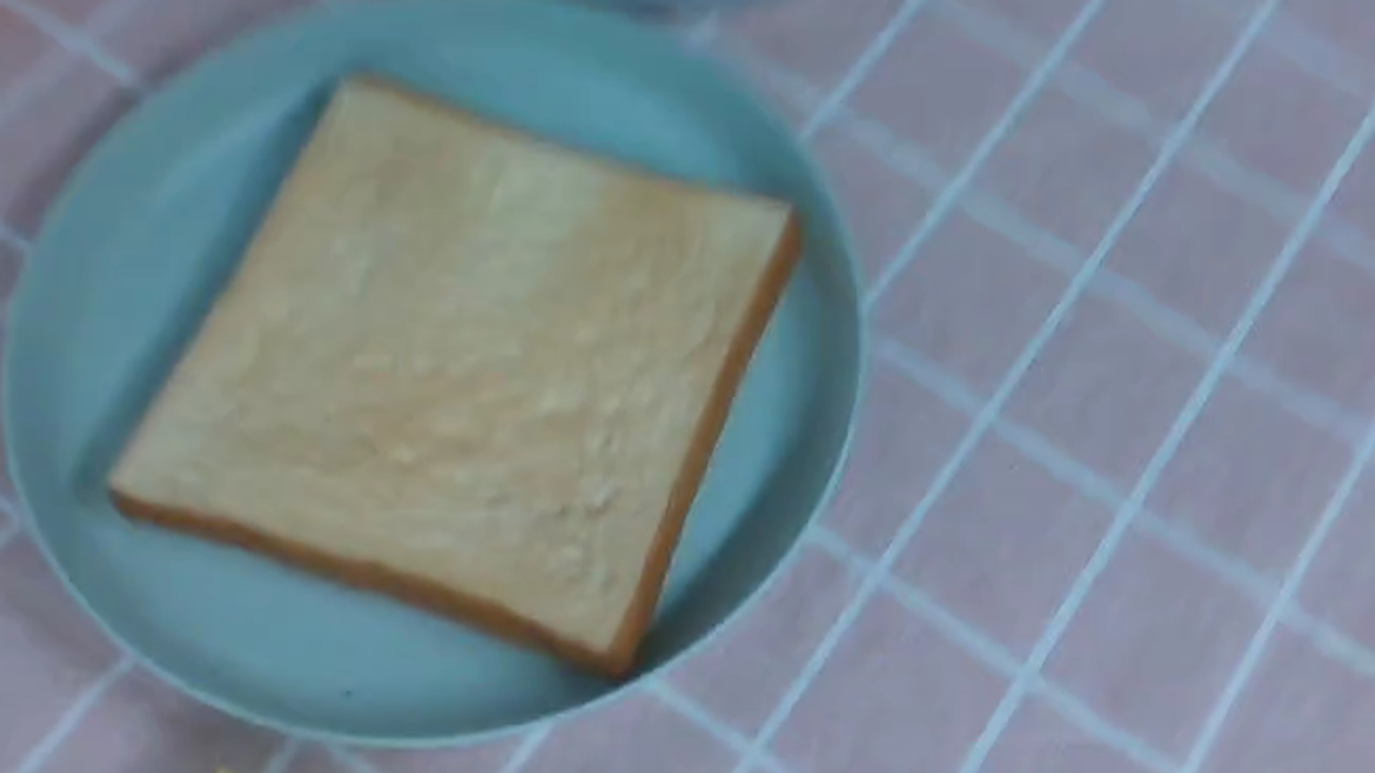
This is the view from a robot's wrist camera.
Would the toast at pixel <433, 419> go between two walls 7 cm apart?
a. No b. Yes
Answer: a. No
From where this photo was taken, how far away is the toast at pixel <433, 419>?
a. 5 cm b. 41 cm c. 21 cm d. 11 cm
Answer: b. 41 cm
